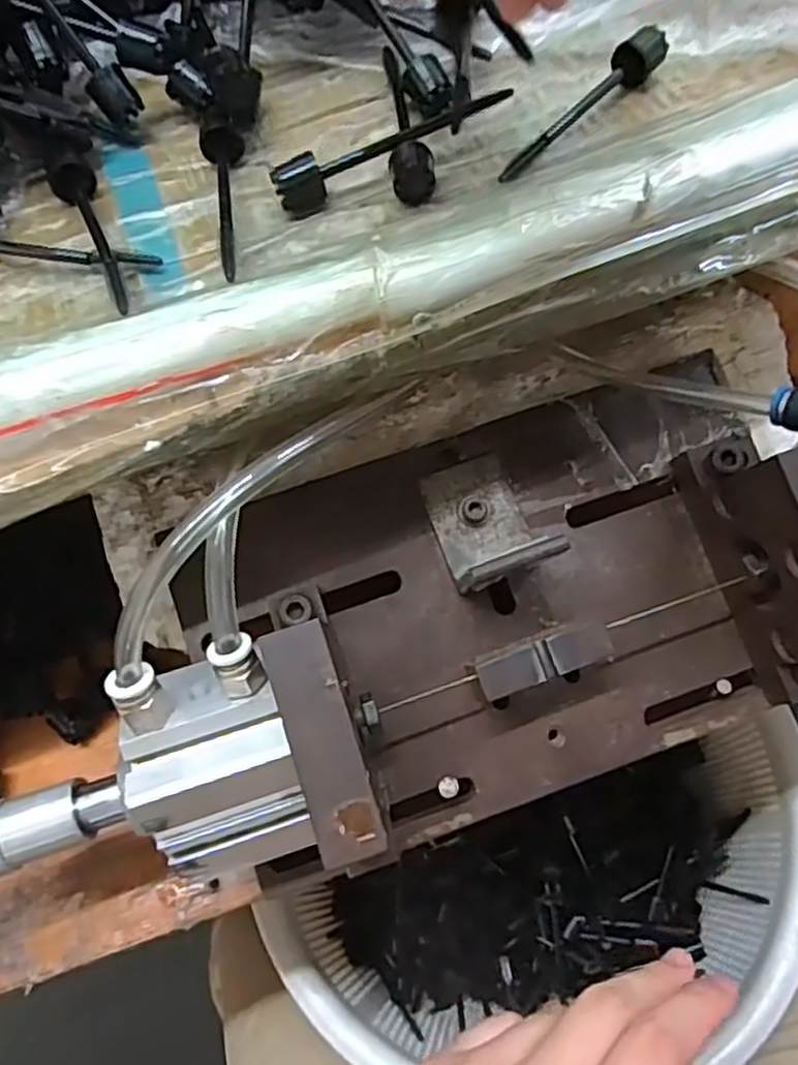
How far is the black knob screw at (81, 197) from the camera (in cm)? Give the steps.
Edges: (51, 165), (129, 309)
Actual size ~ 5.4 cm
Size in the image = sqrt((129 - 51)**2 + (309 - 165)**2) = 164 px
Focal length ~ 730 px
Distance from the camera = focal length * actual size / size in the image = 730 * 5.4 / 164 = 24.0 cm
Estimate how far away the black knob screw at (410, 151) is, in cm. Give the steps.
Edges: (391, 50), (408, 207)
Actual size ~ 5.7 cm
Size in the image = sqrt((408 - 391)**2 + (207 - 50)**2) = 158 px
Distance from the camera = focal length * actual size / size in the image = 730 * 5.7 / 158 = 26.3 cm
